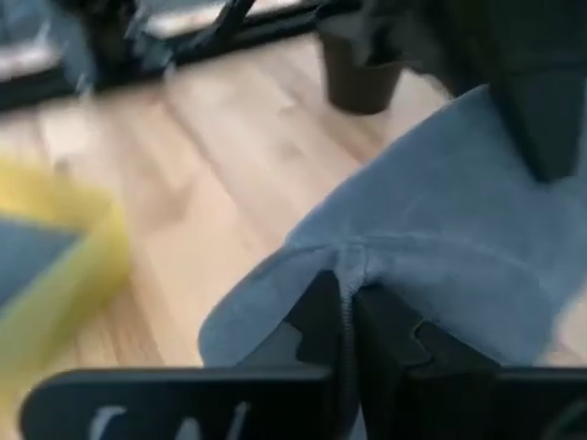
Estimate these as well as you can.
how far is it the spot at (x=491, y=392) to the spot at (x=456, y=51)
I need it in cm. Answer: Around 13.8 cm
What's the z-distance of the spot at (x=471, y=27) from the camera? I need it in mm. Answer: Around 121 mm
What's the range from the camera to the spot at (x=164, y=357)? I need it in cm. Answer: Around 28.5 cm
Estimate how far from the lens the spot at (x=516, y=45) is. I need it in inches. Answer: Around 4.5 in
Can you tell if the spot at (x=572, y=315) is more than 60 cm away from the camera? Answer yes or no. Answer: No
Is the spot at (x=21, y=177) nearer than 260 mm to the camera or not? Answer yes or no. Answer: No
